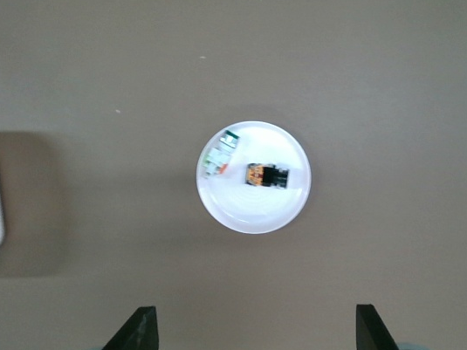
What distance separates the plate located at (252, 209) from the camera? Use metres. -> About 0.571 meters
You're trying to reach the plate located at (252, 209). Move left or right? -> Left
